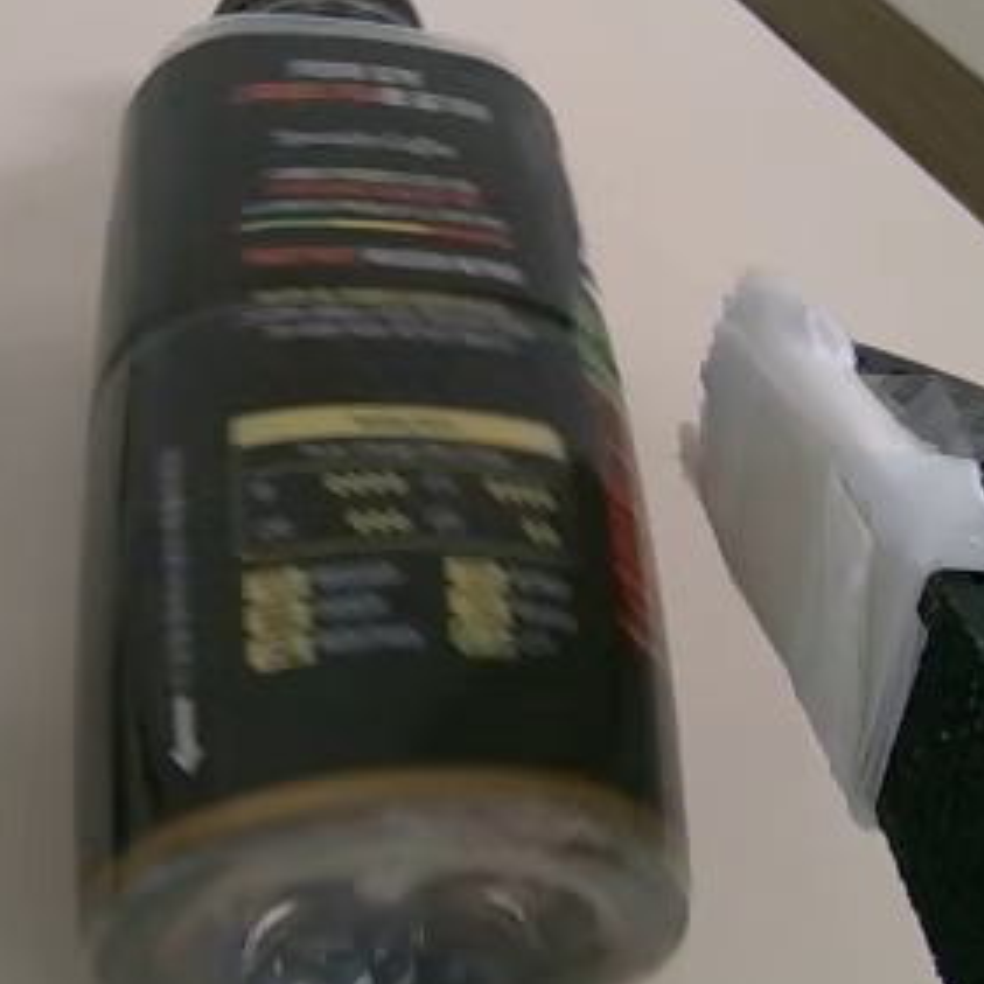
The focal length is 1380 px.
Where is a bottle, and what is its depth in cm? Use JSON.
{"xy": [379, 772], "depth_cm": 10.9}
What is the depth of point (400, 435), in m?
0.128
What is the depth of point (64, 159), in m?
0.257
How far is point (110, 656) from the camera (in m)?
0.125
